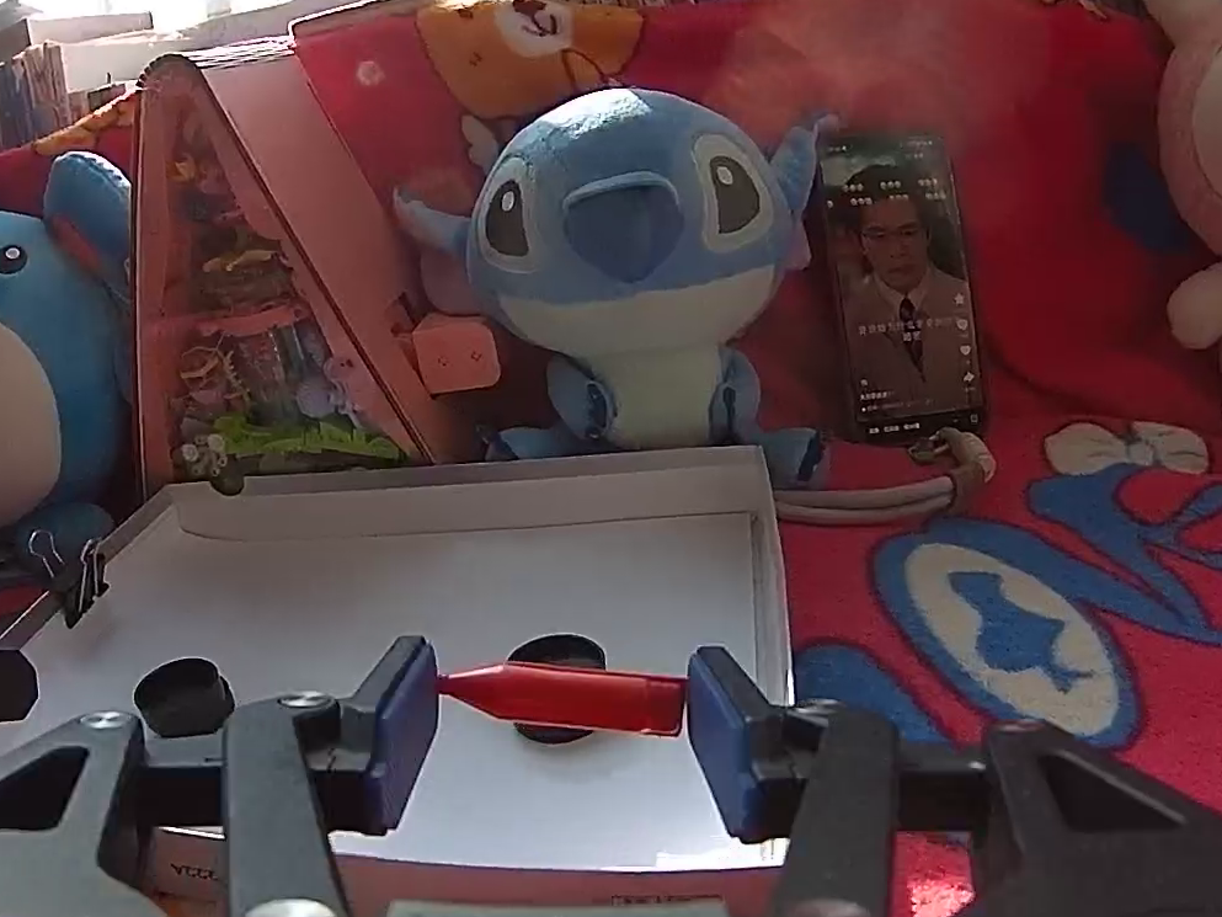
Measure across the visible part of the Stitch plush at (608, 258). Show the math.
Real size ≈ 15.9 cm
Opposite edges: (606, 90), (611, 447)
Size in the image = sqrt((611 - 606)^2 + (447 - 90)^2) = 357 px
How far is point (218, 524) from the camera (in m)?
0.447
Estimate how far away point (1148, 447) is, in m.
0.383
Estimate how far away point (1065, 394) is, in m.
0.438
